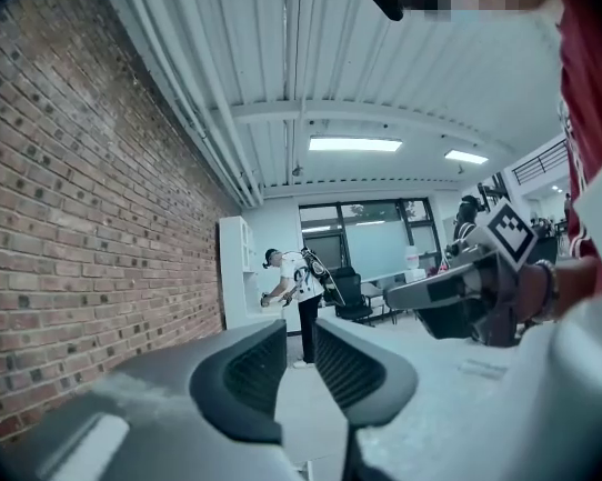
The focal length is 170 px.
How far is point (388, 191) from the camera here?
3284mm

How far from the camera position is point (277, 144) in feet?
6.699

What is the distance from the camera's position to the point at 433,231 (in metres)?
3.460

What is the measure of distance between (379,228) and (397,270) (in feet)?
3.257

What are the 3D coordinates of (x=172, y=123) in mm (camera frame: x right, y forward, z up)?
(-1017, 957, 930)

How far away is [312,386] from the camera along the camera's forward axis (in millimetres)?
1391

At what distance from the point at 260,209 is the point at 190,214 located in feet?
6.095

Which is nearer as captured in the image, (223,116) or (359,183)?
(223,116)

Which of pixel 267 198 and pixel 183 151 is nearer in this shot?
pixel 183 151

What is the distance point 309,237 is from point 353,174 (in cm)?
149.9

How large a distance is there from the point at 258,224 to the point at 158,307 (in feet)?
7.753

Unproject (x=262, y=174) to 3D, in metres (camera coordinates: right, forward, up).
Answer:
(-0.649, 2.693, 1.120)

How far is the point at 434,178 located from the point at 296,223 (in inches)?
134.77

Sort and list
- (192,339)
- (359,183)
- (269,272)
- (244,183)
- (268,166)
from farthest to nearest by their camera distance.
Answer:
(359,183) → (269,272) → (268,166) → (244,183) → (192,339)

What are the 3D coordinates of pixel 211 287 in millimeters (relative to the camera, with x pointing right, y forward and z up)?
(-901, 1544, -481)

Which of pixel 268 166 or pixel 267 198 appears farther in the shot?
pixel 267 198

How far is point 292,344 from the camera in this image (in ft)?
7.991

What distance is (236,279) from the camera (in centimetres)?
170.3

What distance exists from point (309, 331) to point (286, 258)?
887 millimetres

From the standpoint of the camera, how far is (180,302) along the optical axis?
100.8 cm

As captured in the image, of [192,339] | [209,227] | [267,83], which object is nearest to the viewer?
[192,339]

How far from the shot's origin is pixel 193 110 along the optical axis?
101.9 centimetres

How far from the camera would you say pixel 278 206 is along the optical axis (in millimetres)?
3131
